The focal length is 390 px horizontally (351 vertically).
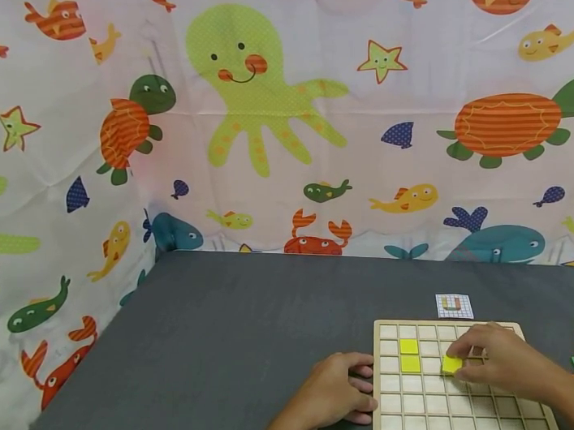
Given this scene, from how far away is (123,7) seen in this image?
0.582 meters

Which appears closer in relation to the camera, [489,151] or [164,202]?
[489,151]

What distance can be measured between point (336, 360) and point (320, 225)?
30.6cm

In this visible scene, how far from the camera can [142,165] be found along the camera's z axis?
75.7 centimetres

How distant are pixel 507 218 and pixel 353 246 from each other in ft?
0.918

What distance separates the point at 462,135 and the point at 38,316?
2.060 ft

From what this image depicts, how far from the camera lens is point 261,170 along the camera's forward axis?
678mm

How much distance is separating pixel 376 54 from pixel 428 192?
0.837 feet

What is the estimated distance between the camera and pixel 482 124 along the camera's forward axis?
1.764ft

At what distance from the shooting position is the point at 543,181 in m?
0.564

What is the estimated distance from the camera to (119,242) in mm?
682

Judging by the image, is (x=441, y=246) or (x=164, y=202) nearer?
(x=441, y=246)

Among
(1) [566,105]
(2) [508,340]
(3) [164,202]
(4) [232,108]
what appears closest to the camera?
(2) [508,340]

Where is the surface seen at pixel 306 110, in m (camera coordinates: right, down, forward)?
(0.031, -0.173, 0.591)

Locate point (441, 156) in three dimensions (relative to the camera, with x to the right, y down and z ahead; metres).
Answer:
(0.239, -0.101, 0.582)

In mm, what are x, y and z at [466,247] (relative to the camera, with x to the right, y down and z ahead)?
(326, 65, 676)

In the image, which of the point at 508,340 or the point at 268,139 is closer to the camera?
the point at 508,340

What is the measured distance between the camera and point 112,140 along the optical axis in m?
0.632

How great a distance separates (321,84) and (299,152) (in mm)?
123

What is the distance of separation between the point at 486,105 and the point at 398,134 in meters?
0.132

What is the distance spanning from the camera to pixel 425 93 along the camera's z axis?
21.07 inches

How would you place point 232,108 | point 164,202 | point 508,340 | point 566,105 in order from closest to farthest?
point 508,340, point 566,105, point 232,108, point 164,202

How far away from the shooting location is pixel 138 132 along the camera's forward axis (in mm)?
703
